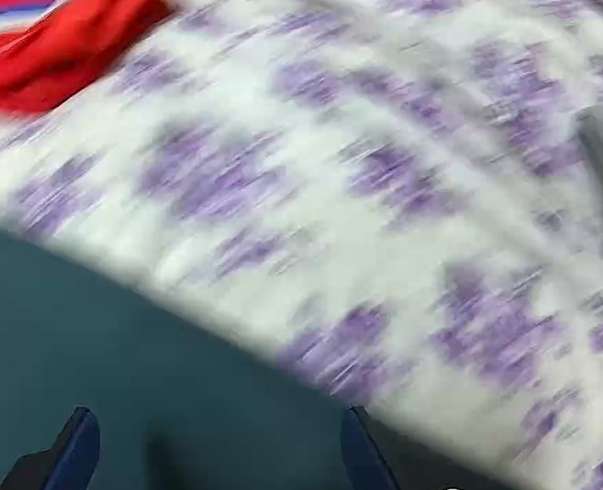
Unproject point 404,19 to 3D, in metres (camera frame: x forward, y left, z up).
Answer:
(0.233, -0.068, 0.138)

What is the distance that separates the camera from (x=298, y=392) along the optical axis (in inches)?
5.83

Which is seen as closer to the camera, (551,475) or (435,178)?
(551,475)

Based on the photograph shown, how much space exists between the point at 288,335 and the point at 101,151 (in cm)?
12.5

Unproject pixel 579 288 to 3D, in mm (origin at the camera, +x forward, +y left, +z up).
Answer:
(190, -146, -16)

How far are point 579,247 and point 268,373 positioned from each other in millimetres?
178

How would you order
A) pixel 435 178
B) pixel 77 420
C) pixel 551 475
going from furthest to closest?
1. pixel 435 178
2. pixel 551 475
3. pixel 77 420

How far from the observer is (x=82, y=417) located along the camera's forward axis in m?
0.090

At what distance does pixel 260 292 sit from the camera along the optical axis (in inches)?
6.57

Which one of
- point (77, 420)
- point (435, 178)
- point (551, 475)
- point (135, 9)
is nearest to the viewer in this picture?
point (77, 420)

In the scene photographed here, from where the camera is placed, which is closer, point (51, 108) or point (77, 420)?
point (77, 420)

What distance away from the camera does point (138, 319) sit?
0.149m

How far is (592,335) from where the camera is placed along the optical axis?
0.593 feet

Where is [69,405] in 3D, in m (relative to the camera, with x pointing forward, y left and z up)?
(0.123, 0.078, -0.054)

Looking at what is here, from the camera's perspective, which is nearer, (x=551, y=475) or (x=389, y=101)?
(x=551, y=475)

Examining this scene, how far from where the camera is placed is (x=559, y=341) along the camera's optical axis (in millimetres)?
178

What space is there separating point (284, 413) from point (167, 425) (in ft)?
0.136

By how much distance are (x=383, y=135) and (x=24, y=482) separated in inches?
8.08

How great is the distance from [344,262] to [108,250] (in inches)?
3.87

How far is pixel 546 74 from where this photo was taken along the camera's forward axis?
22.2 centimetres

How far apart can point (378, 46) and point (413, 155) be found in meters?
0.081

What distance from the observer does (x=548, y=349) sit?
0.577 ft

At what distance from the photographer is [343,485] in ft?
0.435
